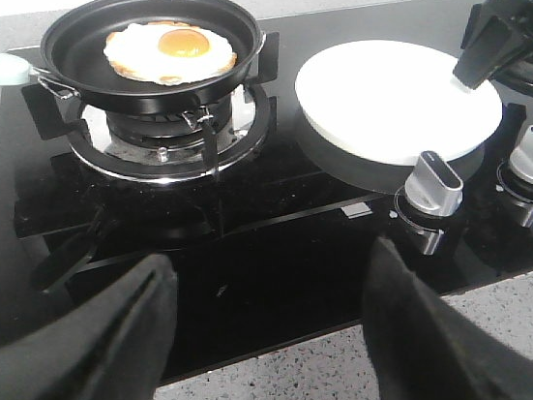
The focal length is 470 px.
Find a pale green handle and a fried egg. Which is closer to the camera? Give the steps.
Pale green handle: at (1, 69), depth ≈ 29.6 cm
Fried egg: at (164, 53), depth ≈ 37.8 cm
Depths: 29.6 < 37.8
Closer: pale green handle
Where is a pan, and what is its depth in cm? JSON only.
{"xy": [78, 71], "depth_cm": 37.2}
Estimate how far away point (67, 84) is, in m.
0.323
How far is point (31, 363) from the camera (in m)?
0.069
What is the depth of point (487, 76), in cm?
39.4
